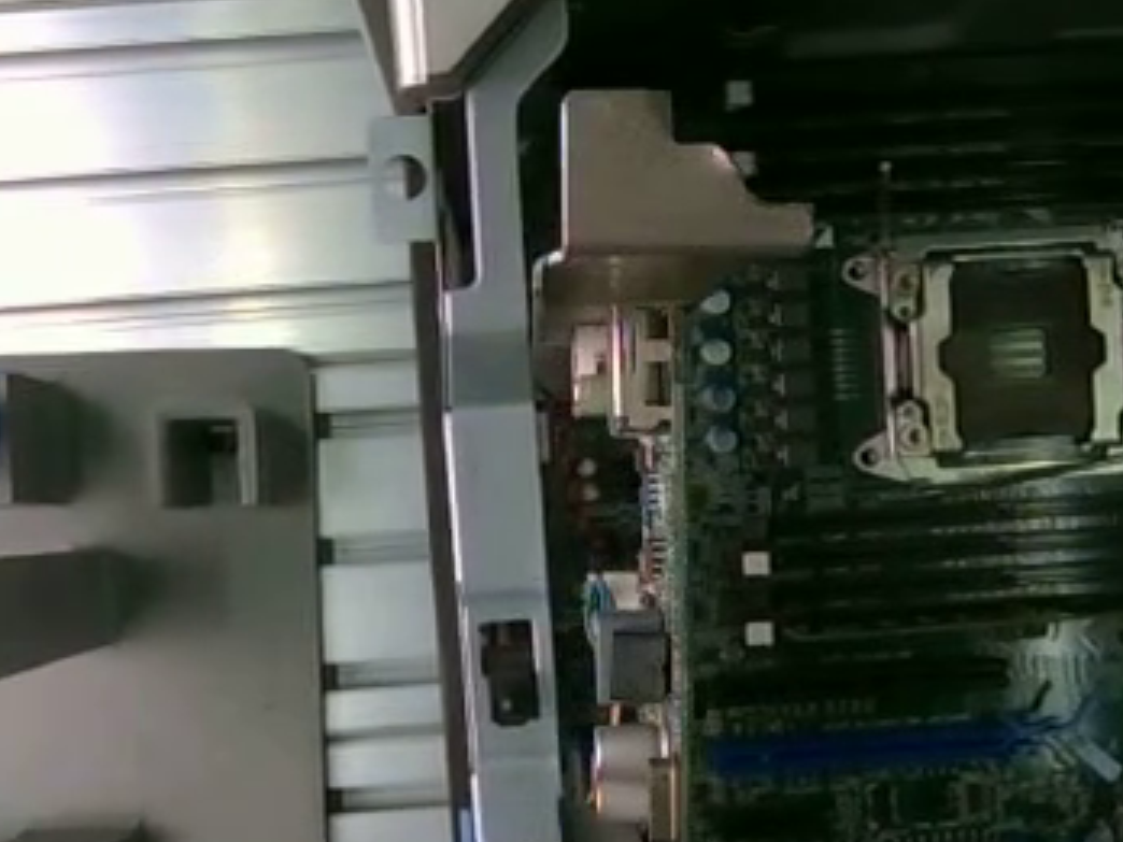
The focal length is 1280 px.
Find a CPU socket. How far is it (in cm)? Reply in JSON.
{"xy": [1021, 333], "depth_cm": 38.1}
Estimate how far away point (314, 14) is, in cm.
39.6
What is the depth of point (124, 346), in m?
0.401
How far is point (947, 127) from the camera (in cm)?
37.9
